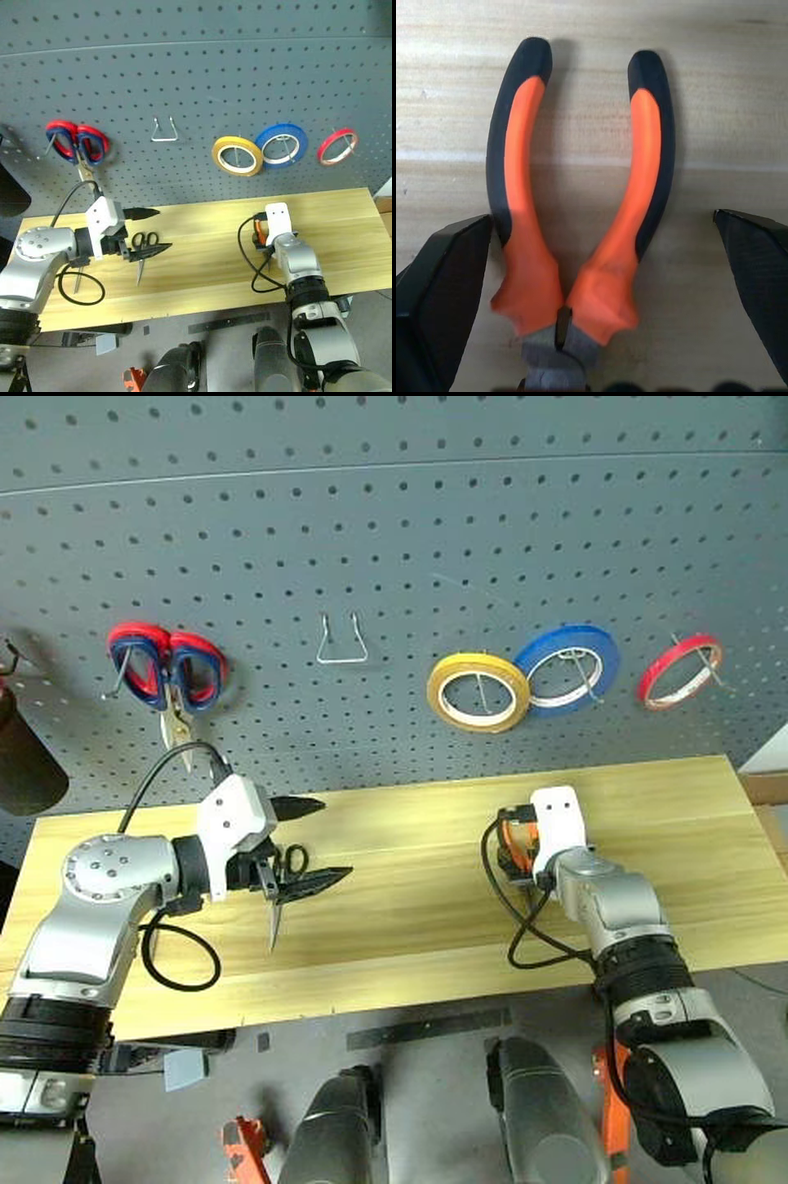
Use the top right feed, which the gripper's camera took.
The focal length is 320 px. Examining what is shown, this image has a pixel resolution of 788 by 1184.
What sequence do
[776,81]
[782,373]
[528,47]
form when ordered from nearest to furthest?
1. [782,373]
2. [528,47]
3. [776,81]

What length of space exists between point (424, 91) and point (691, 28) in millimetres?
96

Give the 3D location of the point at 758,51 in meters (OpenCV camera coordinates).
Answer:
(0.060, -0.052, 0.118)

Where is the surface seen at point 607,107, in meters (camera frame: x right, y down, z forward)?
(0.005, -0.030, 0.111)

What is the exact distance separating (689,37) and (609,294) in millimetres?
93

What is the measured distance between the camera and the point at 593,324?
0.295 feet

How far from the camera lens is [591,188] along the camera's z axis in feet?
0.353

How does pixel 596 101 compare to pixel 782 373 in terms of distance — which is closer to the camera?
pixel 782 373

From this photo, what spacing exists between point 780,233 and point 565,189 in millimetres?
62

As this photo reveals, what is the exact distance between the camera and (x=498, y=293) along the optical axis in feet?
0.302

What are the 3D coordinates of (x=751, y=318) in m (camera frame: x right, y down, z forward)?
(0.041, 0.032, 0.085)

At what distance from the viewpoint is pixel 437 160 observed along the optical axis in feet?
0.344

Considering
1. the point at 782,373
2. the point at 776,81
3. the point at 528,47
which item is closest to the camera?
the point at 782,373

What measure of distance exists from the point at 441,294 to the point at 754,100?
0.115m

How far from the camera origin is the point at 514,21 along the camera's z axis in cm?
11.1

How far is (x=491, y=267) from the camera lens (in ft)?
0.332

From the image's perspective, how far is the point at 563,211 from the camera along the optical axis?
0.106 meters

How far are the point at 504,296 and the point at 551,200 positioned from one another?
1.31 inches

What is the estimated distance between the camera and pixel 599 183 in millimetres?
108

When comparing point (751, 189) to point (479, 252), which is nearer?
point (479, 252)

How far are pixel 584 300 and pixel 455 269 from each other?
1.43 inches

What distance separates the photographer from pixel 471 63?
0.108m
